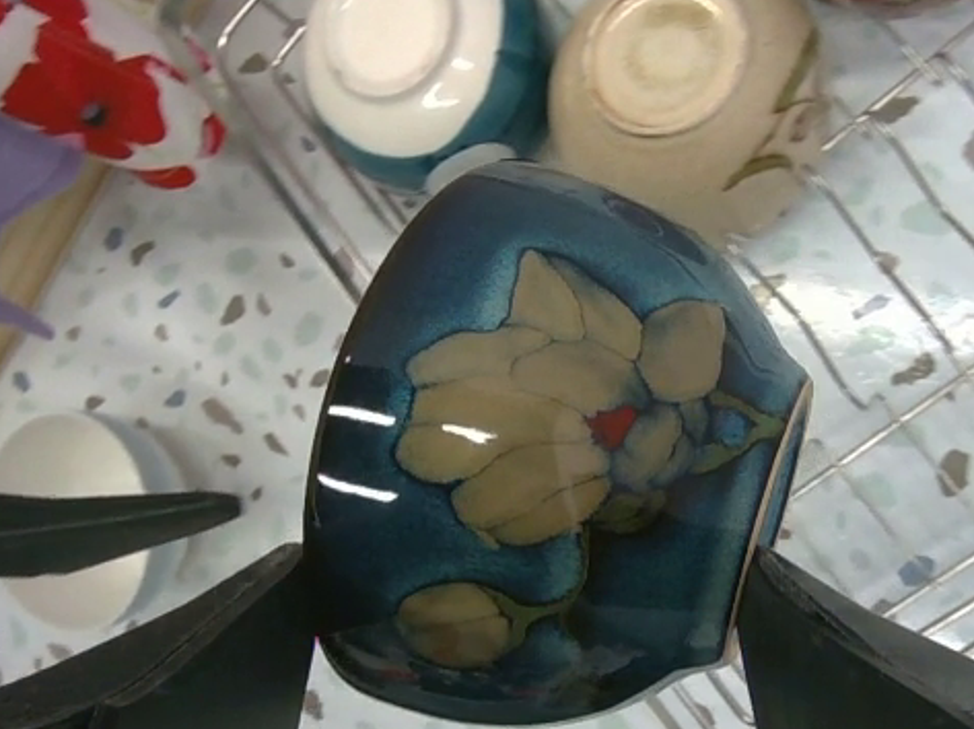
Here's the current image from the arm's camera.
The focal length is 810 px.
### Which of the dish rack @ x=962, y=281 and the white bowl @ x=71, y=456 is at the greater distance from the camera? Reply in plain English.
My answer is the white bowl.

### Teleop here, how wide is the dark blue bowl @ x=561, y=437 so I can set the jaws? Reply in plain English.
About 78 mm.

### Tell me how far it is between the dark blue bowl @ x=561, y=437 and the white bowl @ x=71, y=456. Reply in plain English.
It comes to 389 mm.

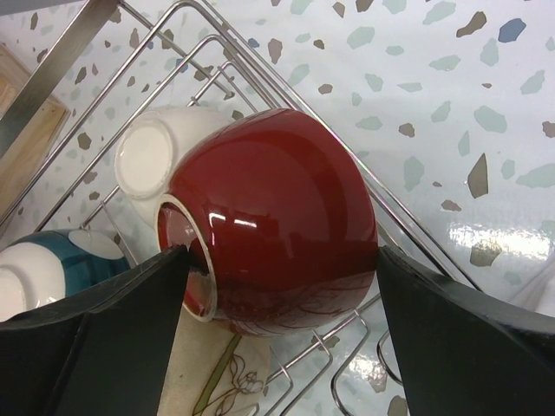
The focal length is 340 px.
### Which of the dish rack and the red bowl @ x=266, y=201 is at the greater distance from the camera? Reply in plain English.
My answer is the dish rack.

### Teleop here, how wide is the red bowl @ x=266, y=201 so I can set the jaws? Reply in plain English.
About 76 mm.

### Tell me how far it is between the dish rack @ x=257, y=84 and the beige bowl @ x=218, y=368. Reply in plain English.
It comes to 202 mm.

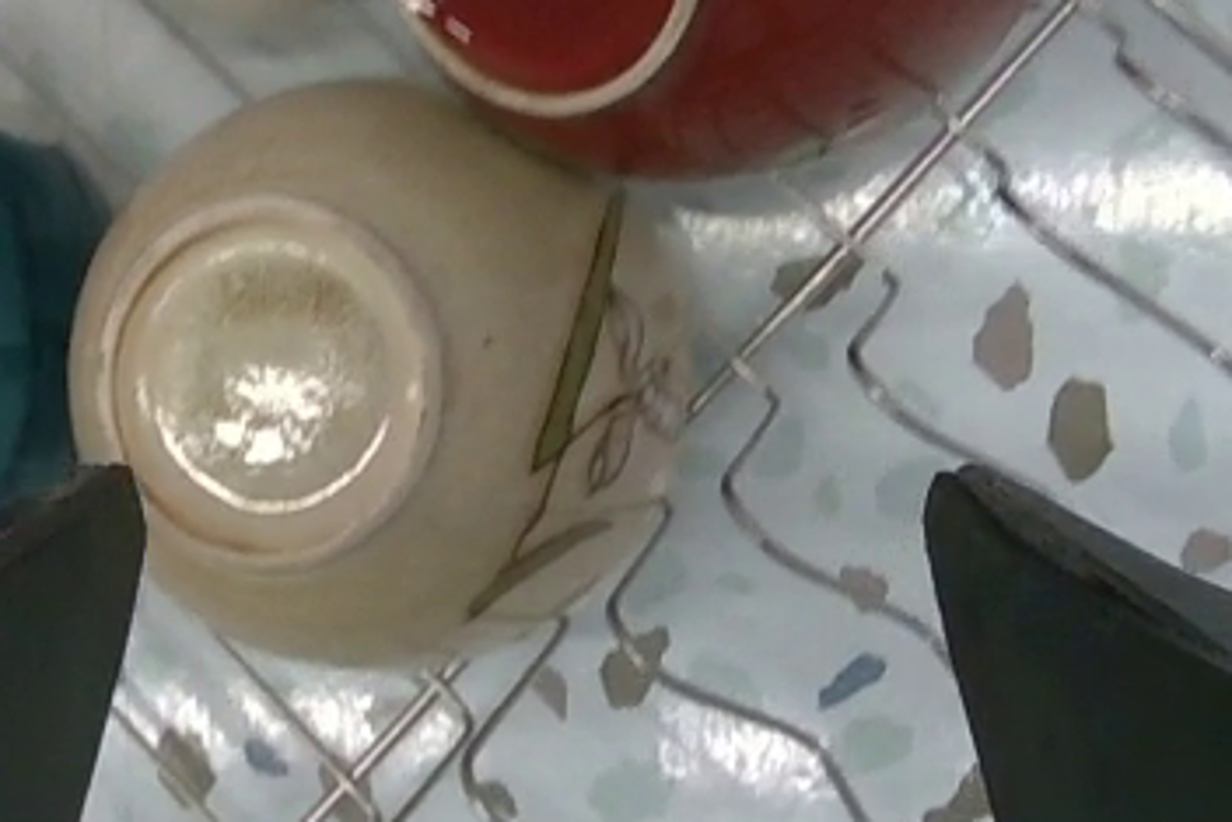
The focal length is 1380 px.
### Teleop here, how wide is the beige bowl so I can set the jaws? Reply in plain English.
About 106 mm.

